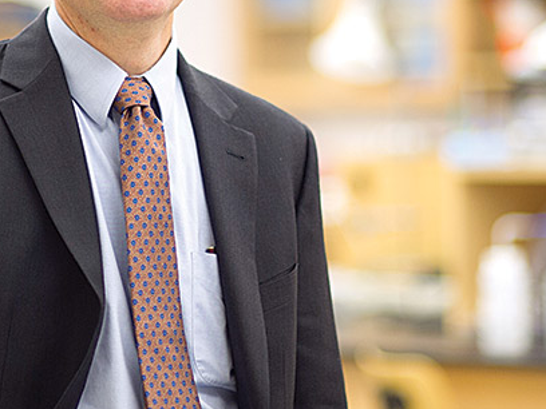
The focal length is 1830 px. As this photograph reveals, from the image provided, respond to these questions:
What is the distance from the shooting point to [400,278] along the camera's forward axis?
537 centimetres

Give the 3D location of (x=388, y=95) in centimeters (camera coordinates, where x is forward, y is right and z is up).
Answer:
(750, 47, 45)

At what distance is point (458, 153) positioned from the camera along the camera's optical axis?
16.9 feet

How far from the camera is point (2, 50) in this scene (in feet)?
6.44

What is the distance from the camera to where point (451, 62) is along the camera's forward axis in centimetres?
728

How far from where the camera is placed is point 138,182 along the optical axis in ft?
6.26

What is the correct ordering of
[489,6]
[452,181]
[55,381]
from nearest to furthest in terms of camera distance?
[55,381] < [452,181] < [489,6]

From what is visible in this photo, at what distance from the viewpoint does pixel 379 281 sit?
17.6 feet

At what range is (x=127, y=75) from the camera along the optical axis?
6.40 ft

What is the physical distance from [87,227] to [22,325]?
4.8 inches

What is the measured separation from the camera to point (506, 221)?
5.15 metres

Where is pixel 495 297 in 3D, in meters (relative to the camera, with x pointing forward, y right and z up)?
(4.58, 0.55, -0.23)

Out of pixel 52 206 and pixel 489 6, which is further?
pixel 489 6

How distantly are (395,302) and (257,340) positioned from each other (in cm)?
327

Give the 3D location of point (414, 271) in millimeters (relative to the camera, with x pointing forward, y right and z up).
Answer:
(5583, 428, -205)

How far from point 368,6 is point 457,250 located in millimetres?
2449

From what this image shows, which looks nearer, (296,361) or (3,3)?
(296,361)

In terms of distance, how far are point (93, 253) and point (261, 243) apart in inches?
9.0

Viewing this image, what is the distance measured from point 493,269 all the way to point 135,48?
278 centimetres

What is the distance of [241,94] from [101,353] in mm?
389

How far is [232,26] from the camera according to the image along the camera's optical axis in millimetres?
7900

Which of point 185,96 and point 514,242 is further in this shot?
point 514,242

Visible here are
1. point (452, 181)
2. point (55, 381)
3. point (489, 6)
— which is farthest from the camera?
point (489, 6)
